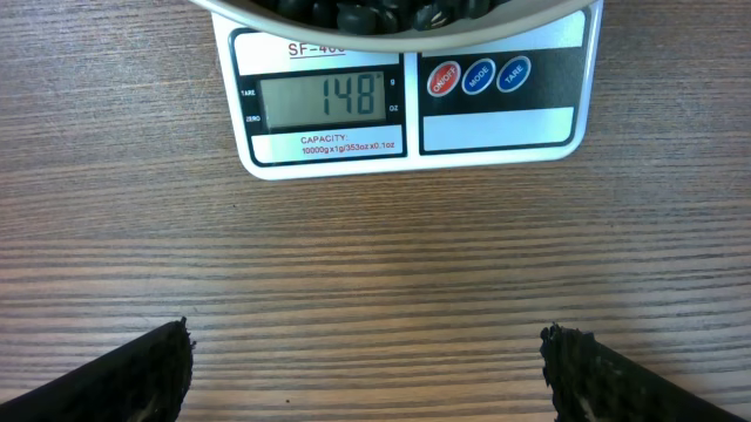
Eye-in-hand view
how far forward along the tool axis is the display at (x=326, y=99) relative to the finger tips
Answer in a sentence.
Ignoring sideways offset, the display at (x=326, y=99) is ahead of the fingertips along the gripper's pointing direction by 0.092m.
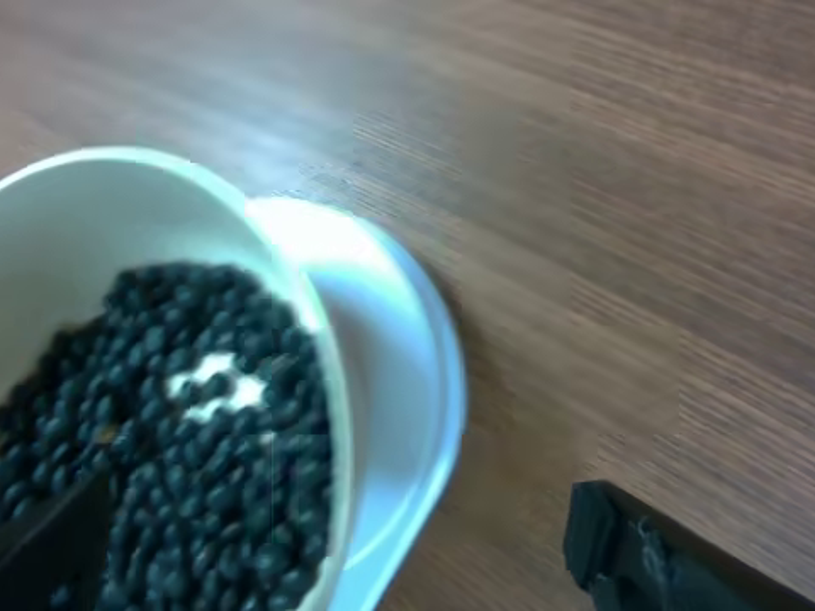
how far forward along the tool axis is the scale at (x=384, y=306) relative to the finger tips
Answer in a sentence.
Ignoring sideways offset, the scale at (x=384, y=306) is ahead of the fingertips along the gripper's pointing direction by 0.099m.
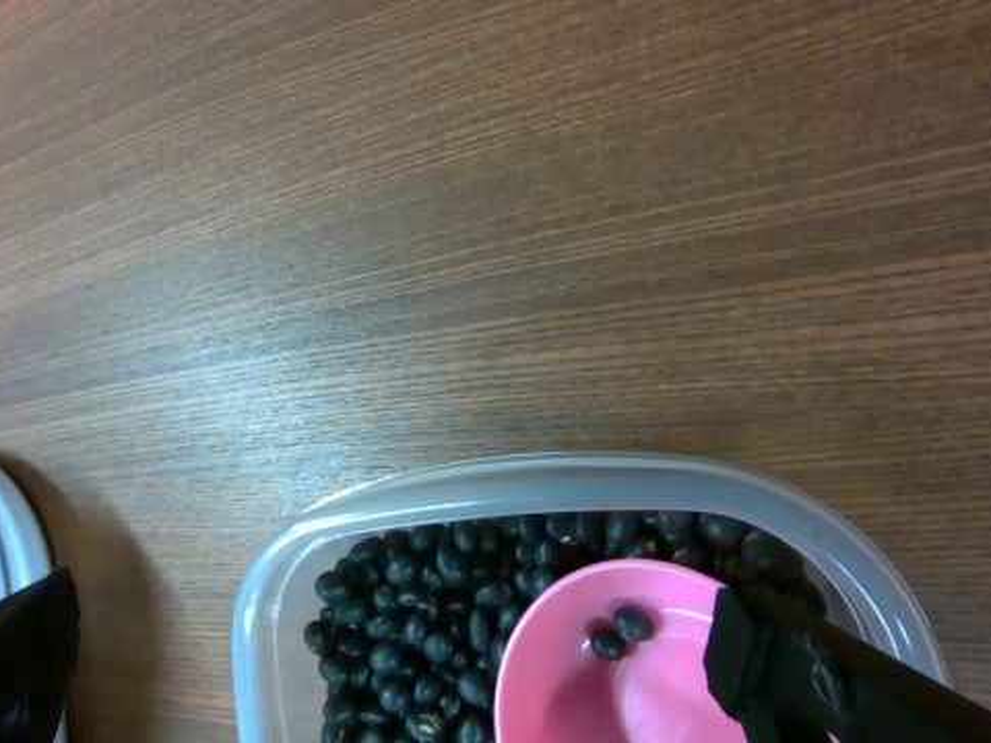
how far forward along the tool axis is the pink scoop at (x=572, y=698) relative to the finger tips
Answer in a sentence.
Ignoring sideways offset, the pink scoop at (x=572, y=698) is ahead of the fingertips along the gripper's pointing direction by 0.053m.
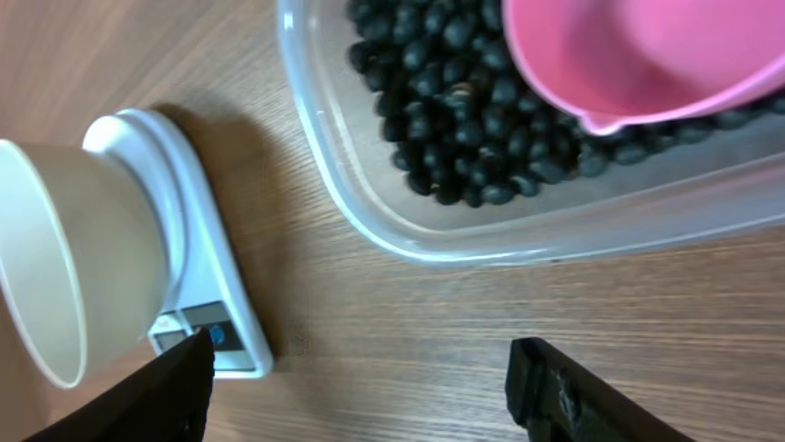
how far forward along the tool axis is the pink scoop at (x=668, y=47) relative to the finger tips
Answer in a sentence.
Ignoring sideways offset, the pink scoop at (x=668, y=47) is ahead of the fingertips along the gripper's pointing direction by 0.050m.
